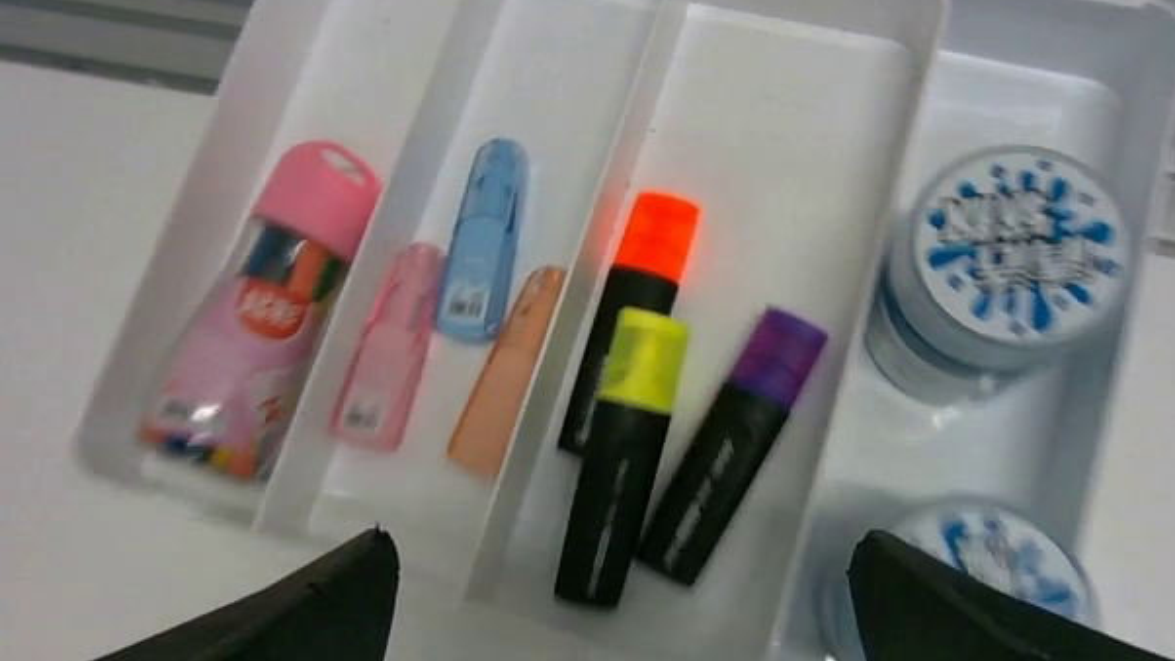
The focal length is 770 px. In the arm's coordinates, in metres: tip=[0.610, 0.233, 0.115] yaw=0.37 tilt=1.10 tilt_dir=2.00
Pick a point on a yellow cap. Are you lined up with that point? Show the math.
Yellow cap: pixel (648, 340)
Going straight down, the gripper lands at: (669, 581)
Error right in the picture ≈ -0.004 m
Error up in the picture ≈ 0.080 m
Picture right, in the arm's axes = (cos(yaw), sin(yaw)) = (cos(0.37), sin(0.37)) = (0.932, 0.362)
Picture up, in the arm's axes = (-sin(yaw), cos(yaw)) = (-0.362, 0.932)
Move = error right × picture right + error up × picture up = -0.004 × (0.932, 0.362) + 0.080 × (-0.362, 0.932) = (-0.033, 0.073) m
Target = tip + move = (0.610, 0.233) + (-0.033, 0.073) = (0.577, 0.306) m
Length of the move = √((-0.033)² + 0.073²) = 0.080 m
Lined up (within 0.02 m)? 0.080 ≥ 0.02, so no
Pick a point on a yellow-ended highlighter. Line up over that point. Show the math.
Yellow-ended highlighter: pixel (635, 398)
Going straight down, the gripper lands at: (669, 581)
Error right in the picture ≈ -0.009 m
Error up in the picture ≈ 0.060 m
Picture right, in the arm's axes = (cos(yaw), sin(yaw)) = (cos(0.37), sin(0.37)) = (0.932, 0.362)
Picture up, in the arm's axes = (-sin(yaw), cos(yaw)) = (-0.362, 0.932)
Move = error right × picture right + error up × picture up = -0.009 × (0.932, 0.362) + 0.060 × (-0.362, 0.932) = (-0.030, 0.053) m
Target = tip + move = (0.610, 0.233) + (-0.030, 0.053) = (0.580, 0.286) m
Length of the move = √((-0.030)² + 0.053²) = 0.061 m
Lined up before moving (within 0.02 m)? 0.061 ≥ 0.02, so no
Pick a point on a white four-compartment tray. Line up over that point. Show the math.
White four-compartment tray: pixel (791, 94)
Going straight down, the gripper lands at: (669, 581)
Error right in the picture ≈ 0.053 m
Error up in the picture ≈ 0.191 m
Picture right, in the arm's axes = (cos(yaw), sin(yaw)) = (cos(0.37), sin(0.37)) = (0.932, 0.362)
Picture up, in the arm's axes = (-sin(yaw), cos(yaw)) = (-0.362, 0.932)
Move = error right × picture right + error up × picture up = 0.053 × (0.932, 0.362) + 0.191 × (-0.362, 0.932) = (-0.020, 0.197) m
Target = tip + move = (0.610, 0.233) + (-0.020, 0.197) = (0.590, 0.430) m
Length of the move = √((-0.020)² + 0.197²) = 0.198 m
Lined up before moving (within 0.02 m)? 0.198 ≥ 0.02, so no
